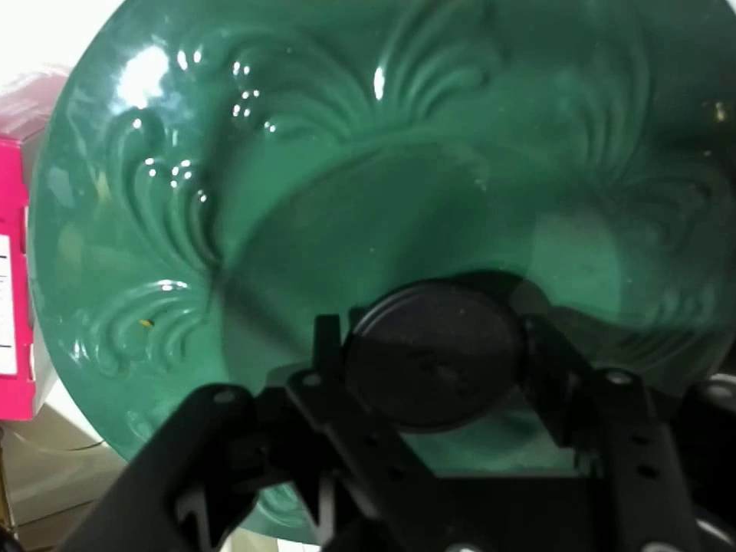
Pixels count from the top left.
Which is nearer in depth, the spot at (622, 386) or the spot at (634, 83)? the spot at (622, 386)
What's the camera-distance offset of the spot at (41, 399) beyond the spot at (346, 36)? around 10.0 centimetres
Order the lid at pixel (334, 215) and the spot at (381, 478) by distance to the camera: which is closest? the spot at (381, 478)
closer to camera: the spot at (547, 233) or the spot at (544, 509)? the spot at (544, 509)
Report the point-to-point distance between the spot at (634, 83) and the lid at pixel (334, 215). around 8.3 centimetres
